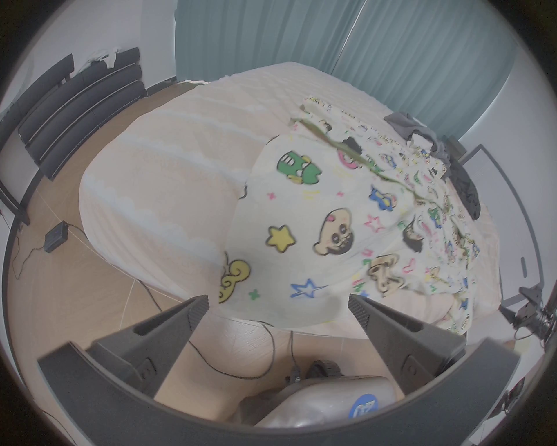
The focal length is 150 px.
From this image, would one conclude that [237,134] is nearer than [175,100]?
Yes

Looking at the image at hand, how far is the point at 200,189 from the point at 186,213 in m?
0.025

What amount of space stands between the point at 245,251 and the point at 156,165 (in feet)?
0.414

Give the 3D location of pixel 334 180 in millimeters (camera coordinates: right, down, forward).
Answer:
(63, -48, 160)

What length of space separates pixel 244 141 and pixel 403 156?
40.9cm

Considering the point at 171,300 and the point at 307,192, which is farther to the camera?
the point at 171,300

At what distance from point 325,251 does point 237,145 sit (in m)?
0.148

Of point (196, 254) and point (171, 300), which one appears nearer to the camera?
point (196, 254)

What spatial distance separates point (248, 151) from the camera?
0.519ft

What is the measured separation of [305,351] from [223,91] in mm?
780

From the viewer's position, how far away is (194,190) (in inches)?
4.72

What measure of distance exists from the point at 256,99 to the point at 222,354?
695mm

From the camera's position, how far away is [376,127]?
0.381 m

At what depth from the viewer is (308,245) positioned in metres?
0.127

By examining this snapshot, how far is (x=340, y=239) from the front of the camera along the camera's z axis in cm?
13.5

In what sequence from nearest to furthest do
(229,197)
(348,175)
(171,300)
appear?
(229,197) < (348,175) < (171,300)

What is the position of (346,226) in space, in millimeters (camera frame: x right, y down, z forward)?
(67, 3, 141)

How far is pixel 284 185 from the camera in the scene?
0.475 feet

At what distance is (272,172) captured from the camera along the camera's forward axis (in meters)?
0.149

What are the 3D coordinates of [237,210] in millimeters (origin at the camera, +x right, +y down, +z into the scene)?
(-34, -10, 123)

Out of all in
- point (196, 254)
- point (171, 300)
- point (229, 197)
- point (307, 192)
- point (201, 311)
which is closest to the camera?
point (201, 311)

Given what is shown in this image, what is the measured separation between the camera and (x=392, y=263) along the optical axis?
0.139 meters

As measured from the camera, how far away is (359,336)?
0.499ft
